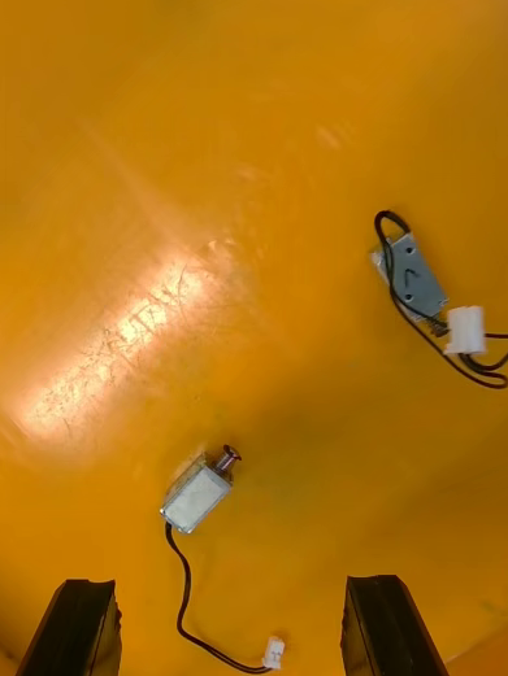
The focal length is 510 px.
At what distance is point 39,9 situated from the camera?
0.13 meters

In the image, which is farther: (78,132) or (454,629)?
(454,629)

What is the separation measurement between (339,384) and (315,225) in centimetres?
4.6

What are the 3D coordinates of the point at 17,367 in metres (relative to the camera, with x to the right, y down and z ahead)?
(-0.073, 0.009, 0.154)

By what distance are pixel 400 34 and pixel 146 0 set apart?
65 mm

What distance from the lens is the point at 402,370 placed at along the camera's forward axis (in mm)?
146

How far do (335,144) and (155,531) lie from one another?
0.420ft

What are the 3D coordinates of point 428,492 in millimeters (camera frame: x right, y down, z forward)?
(52, 46, 153)

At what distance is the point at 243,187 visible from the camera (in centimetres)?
13.9

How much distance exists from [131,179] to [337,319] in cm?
6.9

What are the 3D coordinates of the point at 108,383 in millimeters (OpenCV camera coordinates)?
(-44, 14, 153)

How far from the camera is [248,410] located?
0.15 meters

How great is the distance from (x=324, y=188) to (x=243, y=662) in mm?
156

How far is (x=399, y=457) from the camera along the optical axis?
0.496 feet

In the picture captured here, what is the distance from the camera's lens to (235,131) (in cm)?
13.7

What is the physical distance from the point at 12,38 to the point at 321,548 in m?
0.17

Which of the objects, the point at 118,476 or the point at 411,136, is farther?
the point at 118,476

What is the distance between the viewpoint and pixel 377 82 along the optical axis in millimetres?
132

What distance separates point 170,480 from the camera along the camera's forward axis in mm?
158

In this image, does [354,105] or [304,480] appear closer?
[354,105]

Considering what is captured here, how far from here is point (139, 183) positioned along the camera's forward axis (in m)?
0.14
